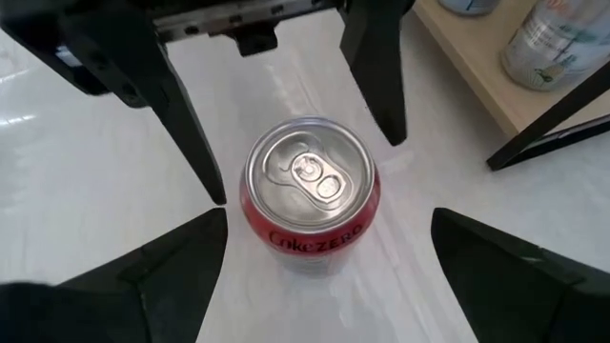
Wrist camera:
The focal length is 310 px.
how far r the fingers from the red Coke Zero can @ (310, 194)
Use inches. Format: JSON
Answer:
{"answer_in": 0.7}
